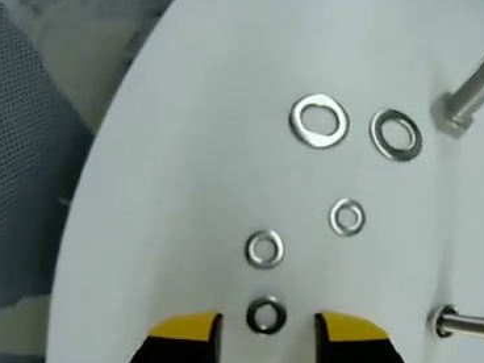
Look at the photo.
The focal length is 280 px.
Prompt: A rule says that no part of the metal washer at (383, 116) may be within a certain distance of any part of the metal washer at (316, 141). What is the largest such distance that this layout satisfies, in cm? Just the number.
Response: 1.3

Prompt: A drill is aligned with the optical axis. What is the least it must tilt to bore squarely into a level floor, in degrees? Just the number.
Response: 20

